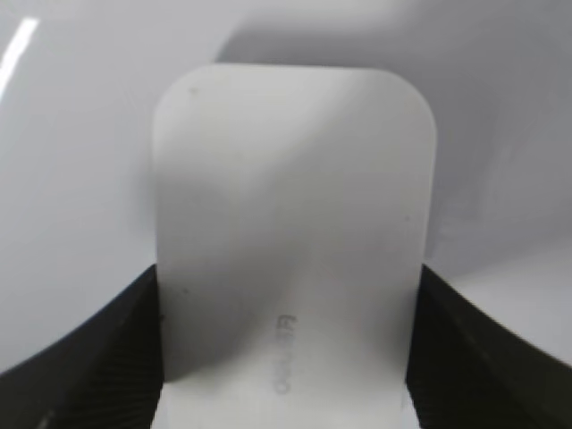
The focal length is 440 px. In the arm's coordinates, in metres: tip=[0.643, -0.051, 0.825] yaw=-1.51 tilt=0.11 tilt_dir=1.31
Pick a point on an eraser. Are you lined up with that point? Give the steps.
Eraser: at (291, 223)
Going straight down, the gripper lands at: (283, 290)
Gap right in the picture: about 0.003 m
Gap up in the picture: about 0.027 m
Picture right, in the arm's axes = (cos(yaw), sin(yaw)) = (cos(-1.51), sin(-1.51)) = (0.061, -0.998)
Picture up, in the arm's axes = (-sin(yaw), cos(yaw)) = (0.998, 0.061)
Move = gap right * picture right + gap up * picture up = 0.003 * (0.061, -0.998) + 0.027 * (0.998, 0.061) = (0.027, -0.001) m
New position = tip + move = (0.643, -0.051) + (0.027, -0.001) = (0.670, -0.052) m
Distance to move = sqrt(0.027^2 + (-0.001)^2) = 0.027 m
Lined up (within 0.02 m)? 0.027 >= 0.02, so no
